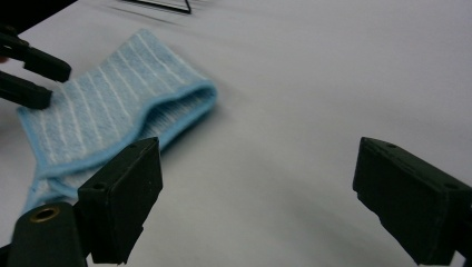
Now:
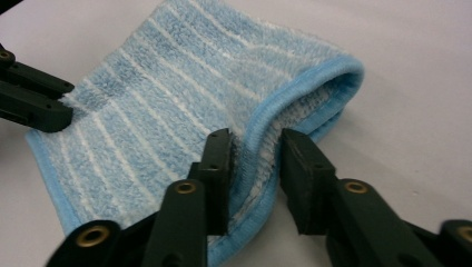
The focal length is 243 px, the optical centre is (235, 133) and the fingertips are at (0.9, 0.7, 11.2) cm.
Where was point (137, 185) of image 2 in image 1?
[81, 144]
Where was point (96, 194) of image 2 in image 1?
[58, 151]
